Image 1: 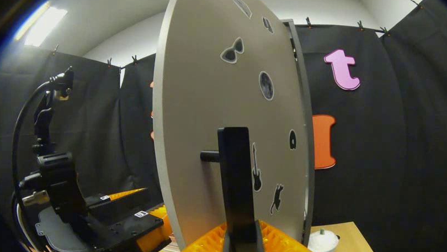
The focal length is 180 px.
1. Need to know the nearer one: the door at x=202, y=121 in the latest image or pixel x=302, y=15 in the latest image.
The door at x=202, y=121 in the latest image.
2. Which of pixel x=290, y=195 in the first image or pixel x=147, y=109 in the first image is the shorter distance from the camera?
Pixel x=290, y=195 in the first image.
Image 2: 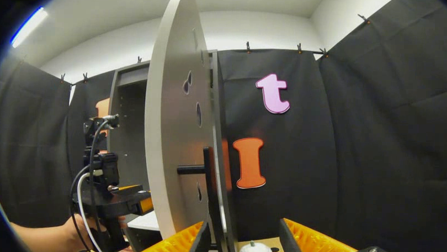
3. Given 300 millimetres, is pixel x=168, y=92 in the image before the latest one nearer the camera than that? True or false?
True.
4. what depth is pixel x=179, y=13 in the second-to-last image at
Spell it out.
One hundred forty-seven millimetres.
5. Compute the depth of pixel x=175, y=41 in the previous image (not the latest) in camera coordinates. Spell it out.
One hundred forty-two millimetres.
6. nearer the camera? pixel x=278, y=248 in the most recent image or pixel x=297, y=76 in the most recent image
Pixel x=278, y=248 in the most recent image.
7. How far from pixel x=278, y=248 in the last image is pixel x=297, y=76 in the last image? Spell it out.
One thousand two hundred twenty-seven millimetres.
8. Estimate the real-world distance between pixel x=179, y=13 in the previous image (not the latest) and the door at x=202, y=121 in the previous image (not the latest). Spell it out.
One hundred thirty-six millimetres.
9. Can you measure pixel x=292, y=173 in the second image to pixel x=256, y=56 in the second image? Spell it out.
Nine hundred twenty-seven millimetres.
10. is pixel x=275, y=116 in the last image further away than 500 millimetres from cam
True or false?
True.
